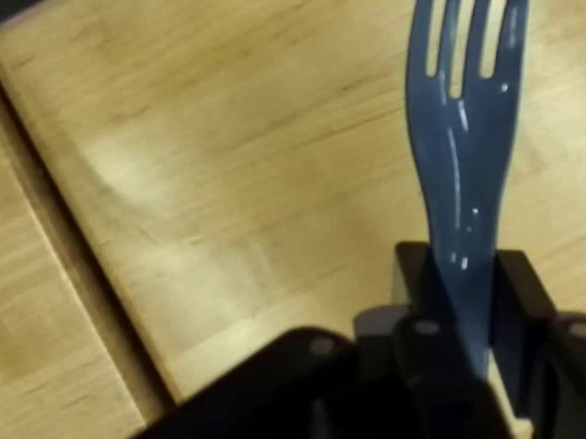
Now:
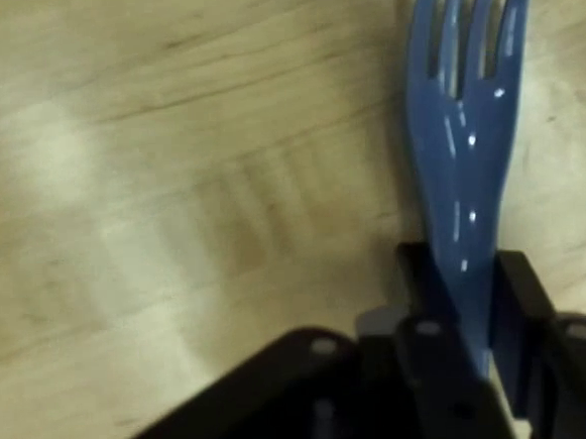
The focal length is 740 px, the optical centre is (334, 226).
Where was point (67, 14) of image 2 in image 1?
[274, 75]
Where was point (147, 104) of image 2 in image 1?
[331, 130]
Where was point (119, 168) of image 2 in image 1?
[315, 175]
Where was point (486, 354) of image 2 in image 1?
moved
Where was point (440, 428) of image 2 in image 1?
on the gripper
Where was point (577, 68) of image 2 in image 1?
out of view
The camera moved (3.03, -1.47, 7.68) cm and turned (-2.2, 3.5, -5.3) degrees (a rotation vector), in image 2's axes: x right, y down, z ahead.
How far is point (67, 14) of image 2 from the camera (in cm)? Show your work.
In image 1: (274, 75)
Lens distortion: small
With the camera's turn undone = (274, 75) rotated by (2.2, -3.5, 5.3) degrees = (243, 37)
Disparity in x = 243 - 67 = 176 px
Pixels from centre = 243 - 334 = -91 px
Depth = (focal length * move right - pixels from centre * move ahead) / disparity = (740 * 3.03 - (-91) * 7.68) / 176 = (2242.2 - (-698.88)) / 176 = 2941.08 / 176 = 16.7 cm
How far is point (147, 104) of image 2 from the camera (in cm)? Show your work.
In image 1: (331, 130)
Lens distortion: small
With the camera's turn undone = (331, 130) rotated by (2.2, -3.5, 5.3) degrees = (296, 99)
Disparity in x = 296 - 147 = 149 px
Pixels from centre = 296 - 334 = -38 px
Depth = (focal length * move right - pixels from centre * move ahead) / disparity = (740 * 3.03 - (-38) * 7.68) / 149 = (2242.2 - (-291.84)) / 149 = 2534.04 / 149 = 17.0 cm
